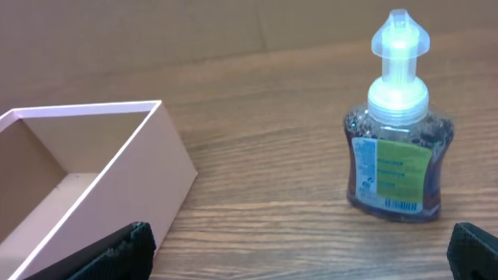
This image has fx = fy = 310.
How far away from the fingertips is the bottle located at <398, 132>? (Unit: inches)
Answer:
5.9 in.
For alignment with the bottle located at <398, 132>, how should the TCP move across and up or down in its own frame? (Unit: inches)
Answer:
2.8 in to the right, 1.0 in down.
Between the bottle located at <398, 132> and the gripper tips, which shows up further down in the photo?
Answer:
The gripper tips.
